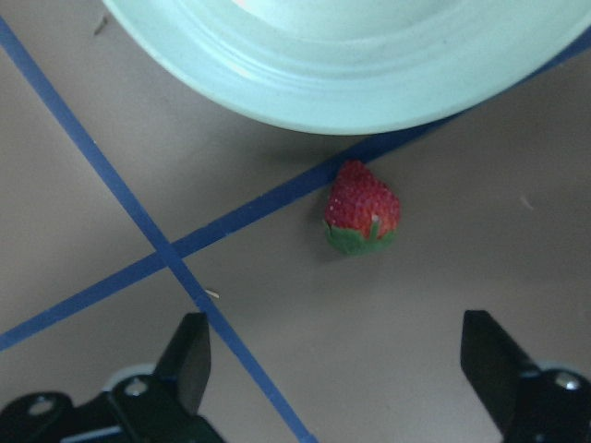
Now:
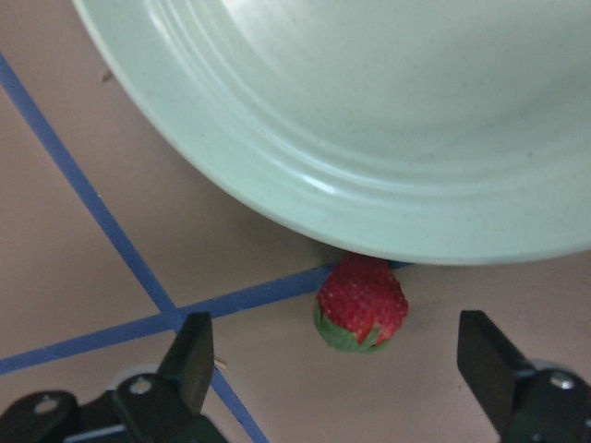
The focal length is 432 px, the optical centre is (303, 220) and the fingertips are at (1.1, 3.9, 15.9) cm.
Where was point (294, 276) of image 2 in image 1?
[286, 183]
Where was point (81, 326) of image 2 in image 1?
[83, 280]
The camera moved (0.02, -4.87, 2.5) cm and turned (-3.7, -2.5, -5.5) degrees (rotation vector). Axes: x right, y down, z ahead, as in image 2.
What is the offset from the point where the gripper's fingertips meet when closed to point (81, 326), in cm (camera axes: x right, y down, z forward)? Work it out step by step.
Match in image 1: (83, 280)
Lens distortion: small
With the camera's turn undone = (83, 280) rotated by (3.7, 2.5, 5.5) degrees = (104, 231)
Shift in y = 231 − 326 = -95 px
Pixels from centre = 231 − 220 = 11 px
Depth = (focal length × move down − pixels from centre × move ahead) / shift = (432 × (-4.87) − 11 × 2.5) / (-95) = (-2103.84 − 27.5) / (-95) = -2131.34 / (-95) = 22.4 cm
Right of the camera = (x − centre x) × depth / focal length = (81 − 303) × 22.4 / 432 = -11.5 cm
Down from the camera = (y − centre y) × depth / focal length = (326 − 220) × 22.4 / 432 = 5.5 cm
Offset = (right, down, depth) − fingertips = (-11.5, 5.5, 22.4) − (1.1, 3.9, 15.9) = (-12.6, 1.6, 6.5) cm
Between the fingers? no
